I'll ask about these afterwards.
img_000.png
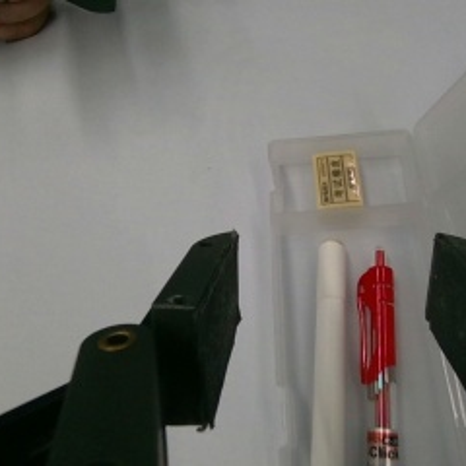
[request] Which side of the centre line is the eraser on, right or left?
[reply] right
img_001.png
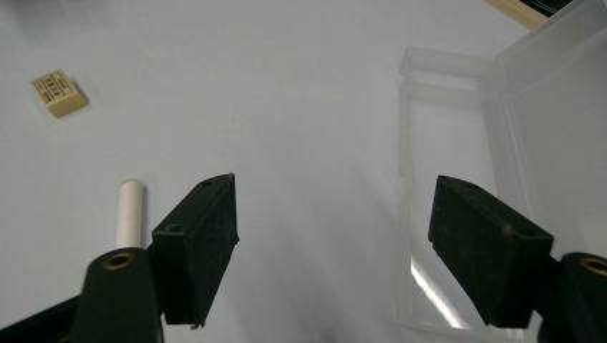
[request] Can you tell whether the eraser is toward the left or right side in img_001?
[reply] left
